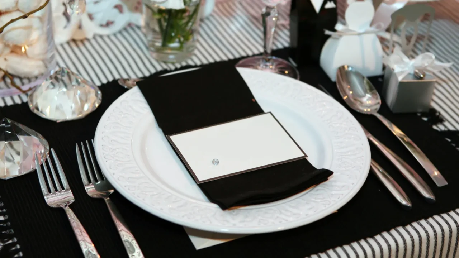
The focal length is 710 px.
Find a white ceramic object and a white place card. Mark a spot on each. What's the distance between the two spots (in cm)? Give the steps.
White ceramic object: pixel (181, 194), depth ≈ 63.0 cm
White place card: pixel (235, 147), depth ≈ 68.4 cm
Gap in the image plane ≈ 6.3 cm
Depth gap = 68.4 − 63.0 = 5.4 cm
Distance = √(gap in the image plane² + depth gap²) = √(6.3² + 5.4²) = 8.3 cm
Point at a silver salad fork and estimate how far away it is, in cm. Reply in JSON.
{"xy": [103, 193], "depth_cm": 64.5}
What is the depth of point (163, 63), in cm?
89.1
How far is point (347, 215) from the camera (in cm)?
64.3
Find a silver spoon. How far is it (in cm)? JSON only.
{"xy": [371, 105], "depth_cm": 78.2}
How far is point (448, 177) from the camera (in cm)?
69.6
